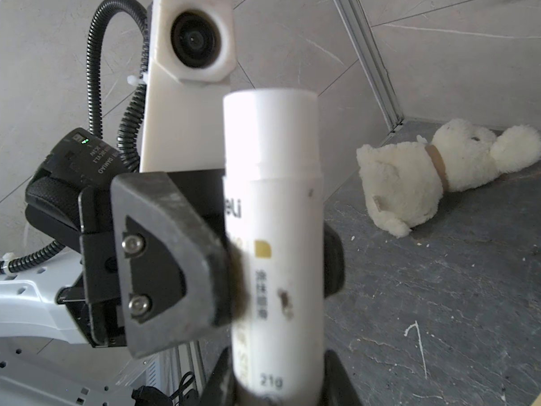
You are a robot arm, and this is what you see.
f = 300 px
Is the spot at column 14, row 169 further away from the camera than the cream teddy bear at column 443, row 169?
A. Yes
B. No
A. Yes
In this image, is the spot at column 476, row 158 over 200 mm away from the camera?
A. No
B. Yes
B. Yes
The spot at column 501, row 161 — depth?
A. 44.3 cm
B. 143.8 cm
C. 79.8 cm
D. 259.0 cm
A. 44.3 cm
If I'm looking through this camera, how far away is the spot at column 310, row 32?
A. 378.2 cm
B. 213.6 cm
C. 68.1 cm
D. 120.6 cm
C. 68.1 cm
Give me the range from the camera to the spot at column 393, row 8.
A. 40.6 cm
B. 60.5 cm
B. 60.5 cm
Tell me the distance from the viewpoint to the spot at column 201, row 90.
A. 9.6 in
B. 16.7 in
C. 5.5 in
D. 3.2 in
C. 5.5 in
